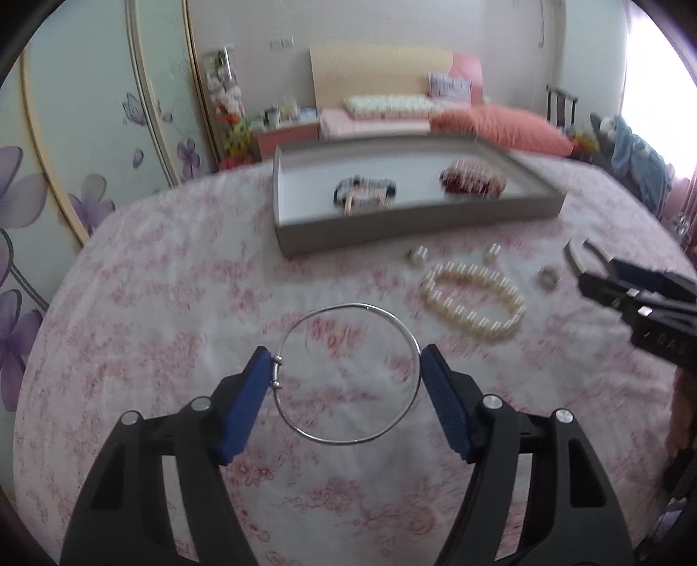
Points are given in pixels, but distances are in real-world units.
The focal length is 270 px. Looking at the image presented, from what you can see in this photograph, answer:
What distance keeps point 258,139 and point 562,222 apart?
1.870 m

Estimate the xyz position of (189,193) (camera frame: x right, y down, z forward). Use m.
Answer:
(-0.240, -0.137, 0.337)

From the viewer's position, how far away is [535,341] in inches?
5.87

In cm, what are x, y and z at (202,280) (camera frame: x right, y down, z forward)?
(-12.5, -0.3, 20.7)

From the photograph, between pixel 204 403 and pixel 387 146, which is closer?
pixel 204 403

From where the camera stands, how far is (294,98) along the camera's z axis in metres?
1.693

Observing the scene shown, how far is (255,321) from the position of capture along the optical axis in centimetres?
17.6

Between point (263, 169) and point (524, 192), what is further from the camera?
point (263, 169)

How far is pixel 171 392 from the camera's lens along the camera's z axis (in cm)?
13.8

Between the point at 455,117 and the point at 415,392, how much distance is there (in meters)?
1.406

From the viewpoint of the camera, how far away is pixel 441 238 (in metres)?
0.225

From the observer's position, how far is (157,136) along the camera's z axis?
3.200 feet

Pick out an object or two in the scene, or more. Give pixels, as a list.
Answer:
- thin bangle (349, 375)

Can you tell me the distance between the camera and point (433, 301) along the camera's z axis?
0.587 ft

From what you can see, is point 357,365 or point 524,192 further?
point 524,192

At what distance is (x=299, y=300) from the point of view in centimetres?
18.7

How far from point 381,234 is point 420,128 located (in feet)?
5.056

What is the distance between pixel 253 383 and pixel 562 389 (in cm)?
18.1
